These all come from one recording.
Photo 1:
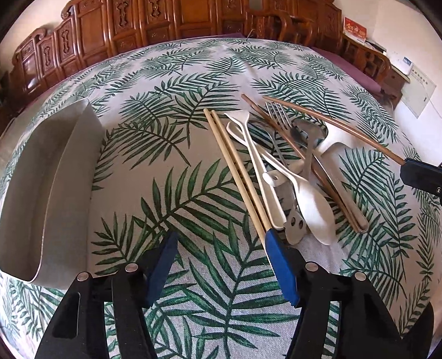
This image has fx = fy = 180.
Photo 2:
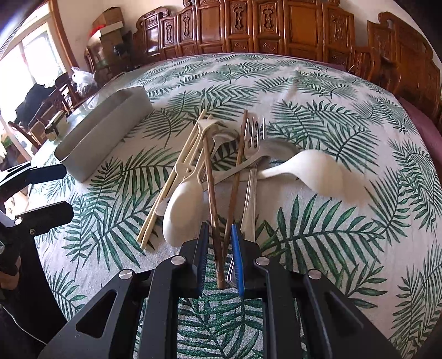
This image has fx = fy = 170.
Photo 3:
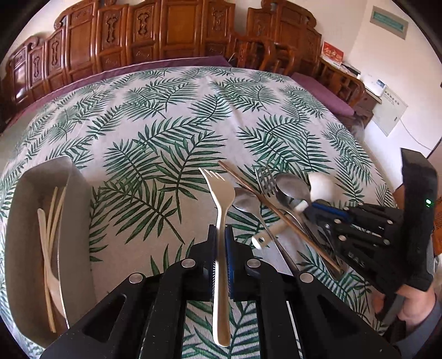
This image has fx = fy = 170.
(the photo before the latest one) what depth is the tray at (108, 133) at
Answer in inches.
8.7 inches
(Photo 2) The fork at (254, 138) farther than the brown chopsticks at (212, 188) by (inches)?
1.9 inches
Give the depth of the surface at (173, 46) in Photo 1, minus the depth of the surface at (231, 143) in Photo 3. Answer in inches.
6.0 inches
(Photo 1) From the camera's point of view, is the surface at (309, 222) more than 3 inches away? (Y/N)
Y
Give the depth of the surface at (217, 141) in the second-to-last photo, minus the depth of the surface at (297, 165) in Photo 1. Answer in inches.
1.0 inches
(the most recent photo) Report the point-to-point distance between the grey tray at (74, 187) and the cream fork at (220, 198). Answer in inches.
5.9 inches
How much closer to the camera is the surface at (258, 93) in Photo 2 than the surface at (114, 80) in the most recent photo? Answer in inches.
3.5 inches
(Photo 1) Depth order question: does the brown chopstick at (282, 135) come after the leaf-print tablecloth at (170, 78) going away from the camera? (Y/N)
N
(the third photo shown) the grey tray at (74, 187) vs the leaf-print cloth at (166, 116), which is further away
The leaf-print cloth
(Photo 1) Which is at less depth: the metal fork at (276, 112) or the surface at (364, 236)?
The surface at (364, 236)
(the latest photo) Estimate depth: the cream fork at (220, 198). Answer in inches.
4.9 inches
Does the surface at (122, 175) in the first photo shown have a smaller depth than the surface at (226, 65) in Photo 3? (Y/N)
Y
